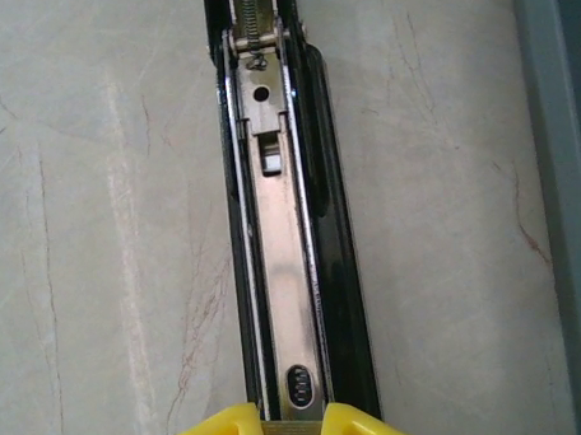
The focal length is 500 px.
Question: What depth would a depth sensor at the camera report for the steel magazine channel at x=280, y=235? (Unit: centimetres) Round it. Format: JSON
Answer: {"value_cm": 12}

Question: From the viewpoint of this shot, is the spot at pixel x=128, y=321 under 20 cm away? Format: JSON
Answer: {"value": true}

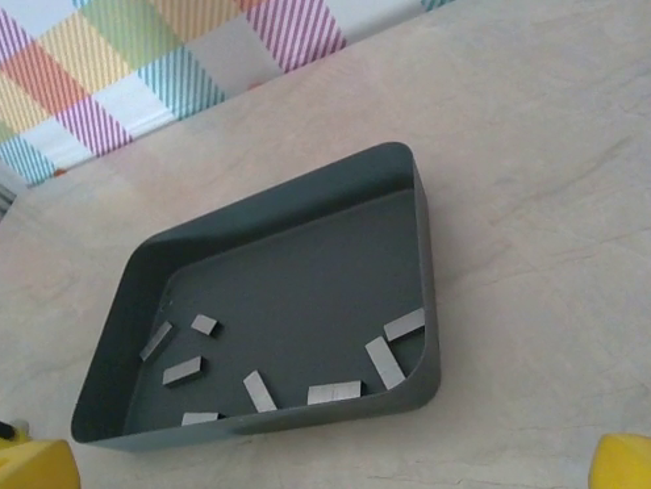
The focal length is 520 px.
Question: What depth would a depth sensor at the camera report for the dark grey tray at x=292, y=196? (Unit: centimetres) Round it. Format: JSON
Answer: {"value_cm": 40}

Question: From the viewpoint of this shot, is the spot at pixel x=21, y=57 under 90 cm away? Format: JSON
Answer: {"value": true}

